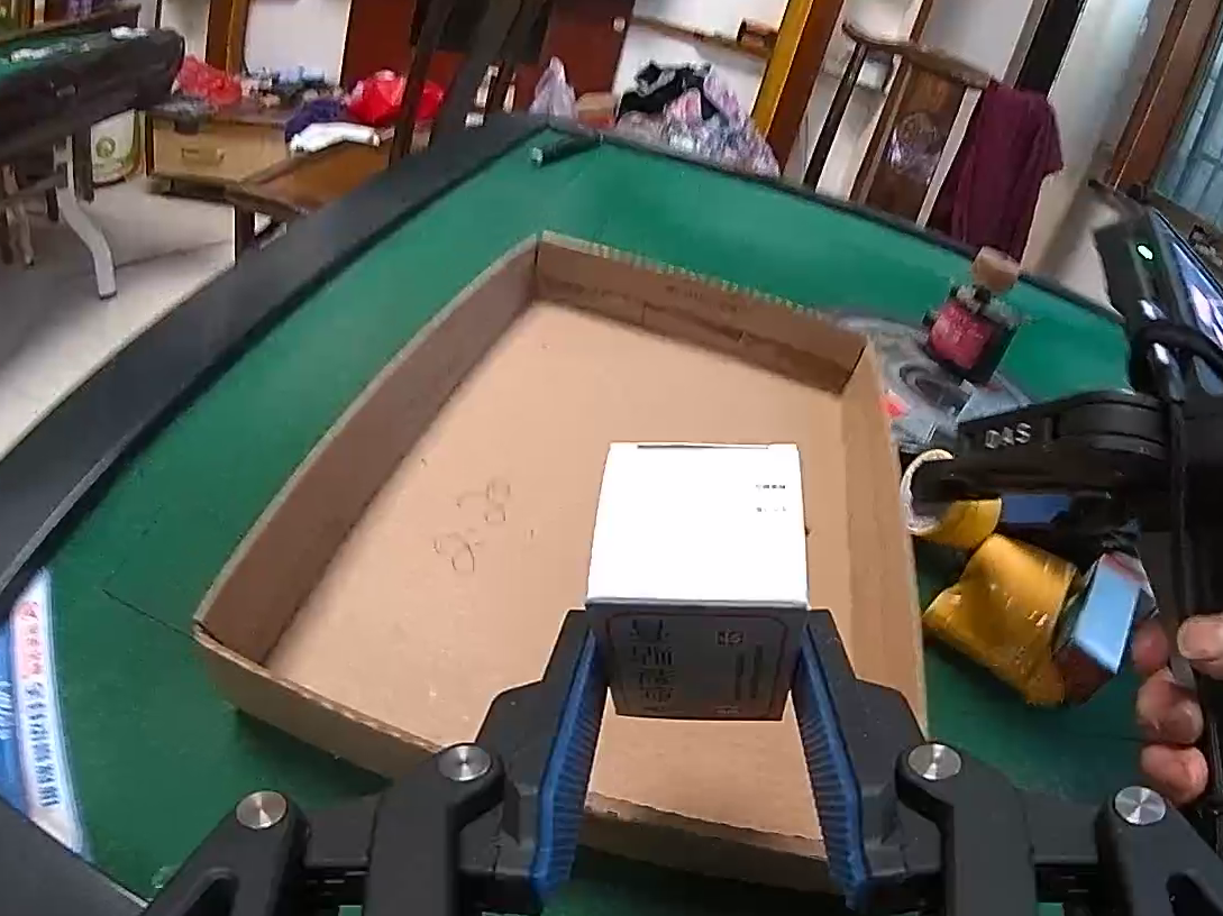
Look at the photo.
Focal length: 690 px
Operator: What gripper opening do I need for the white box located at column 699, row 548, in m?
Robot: Roughly 0.035 meters.
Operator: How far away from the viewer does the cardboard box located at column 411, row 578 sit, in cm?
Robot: Roughly 22.0 centimeters.
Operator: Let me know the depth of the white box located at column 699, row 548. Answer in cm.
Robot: Roughly 11.2 centimeters.
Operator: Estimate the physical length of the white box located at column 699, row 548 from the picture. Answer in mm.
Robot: Roughly 53 millimeters.
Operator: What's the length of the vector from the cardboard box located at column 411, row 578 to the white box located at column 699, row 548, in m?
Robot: Roughly 0.149 meters.
